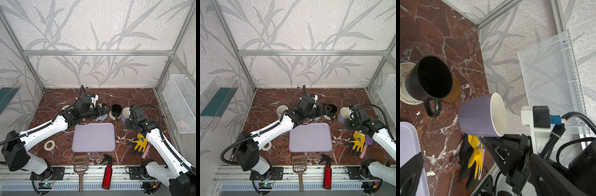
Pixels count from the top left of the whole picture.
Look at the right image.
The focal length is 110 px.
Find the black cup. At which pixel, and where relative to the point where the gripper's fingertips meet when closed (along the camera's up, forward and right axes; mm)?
(430,79), offset (98, 181, -167)

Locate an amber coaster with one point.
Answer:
(455,90)

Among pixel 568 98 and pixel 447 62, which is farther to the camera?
pixel 568 98

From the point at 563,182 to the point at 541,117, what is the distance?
5.49 inches

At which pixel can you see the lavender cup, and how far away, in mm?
(481, 117), 212 mm

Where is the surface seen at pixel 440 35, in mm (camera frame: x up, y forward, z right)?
(217, 371, -212)

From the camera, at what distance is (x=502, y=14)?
2.052ft

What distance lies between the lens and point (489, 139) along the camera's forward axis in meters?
0.244

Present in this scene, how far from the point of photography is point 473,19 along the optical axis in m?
0.623

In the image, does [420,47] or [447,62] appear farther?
[447,62]

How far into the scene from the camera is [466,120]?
9.11 inches

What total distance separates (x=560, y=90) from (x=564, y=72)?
3.00 inches

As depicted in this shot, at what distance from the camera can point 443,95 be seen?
0.237 meters

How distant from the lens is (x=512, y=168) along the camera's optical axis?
0.223m

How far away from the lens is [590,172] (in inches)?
6.97

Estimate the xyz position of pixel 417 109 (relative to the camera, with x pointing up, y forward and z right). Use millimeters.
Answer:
(-30, 262, -217)

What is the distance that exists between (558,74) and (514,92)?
209 mm

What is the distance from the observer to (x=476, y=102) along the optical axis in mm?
231

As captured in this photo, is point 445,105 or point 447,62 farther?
point 447,62

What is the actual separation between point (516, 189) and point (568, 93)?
1.487 ft
